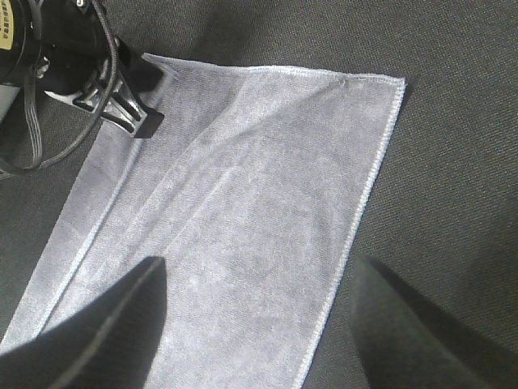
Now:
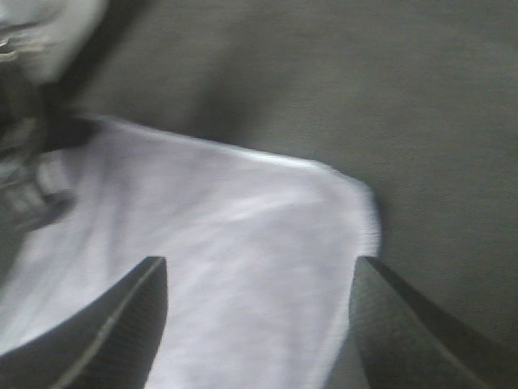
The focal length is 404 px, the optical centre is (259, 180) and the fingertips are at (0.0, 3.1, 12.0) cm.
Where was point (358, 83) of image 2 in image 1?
out of view
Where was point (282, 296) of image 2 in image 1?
[306, 185]
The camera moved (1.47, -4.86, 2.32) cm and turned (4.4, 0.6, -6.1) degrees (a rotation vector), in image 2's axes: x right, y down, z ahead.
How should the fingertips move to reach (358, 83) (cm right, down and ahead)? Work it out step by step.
In image 1: out of view, so can't triangulate
Depth ≈ 31.0 cm
Right of the camera = (x - centre x) × depth / focal length = (358 - 259) × 31.0 / 404 = 7.6 cm
Down from the camera = (y - centre y) × depth / focal length = (83 - 180) × 31.0 / 404 = -7.4 cm
Offset = (right, down, depth) - fingertips = (7.6, -7.4, 31.0) - (0.0, 3.1, 12.0) = (7.6, -10.5, 19.0) cm
If I closed now, would that point be between the fingertips? no
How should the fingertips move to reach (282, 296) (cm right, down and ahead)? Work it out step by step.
In image 1: (306, 185)
Lens distortion: small
Without the rotation = (306, 185) rotated by (-4.4, -0.6, 6.1) degrees = (299, 221)
Shift in y = 221 - 296 = -75 px
Pixels from centre = 221 - 180 = 41 px
Depth = (focal length × move down - pixels from centre × move ahead) / shift = (404 × (-4.86) - 41 × 2.32) / (-75) = (-1963.44 - 95.12) / (-75) = -2058.56 / (-75) = 27.4 cm
Right of the camera = (x - centre x) × depth / focal length = (282 - 259) × 27.4 / 404 = 1.6 cm
Down from the camera = (y - centre y) × depth / focal length = (296 - 180) × 27.4 / 404 = 7.9 cm
Offset = (right, down, depth) - fingertips = (1.6, 7.9, 27.4) - (0.0, 3.1, 12.0) = (1.6, 4.8, 15.4) cm
If I closed now, would that point be between the fingertips? no
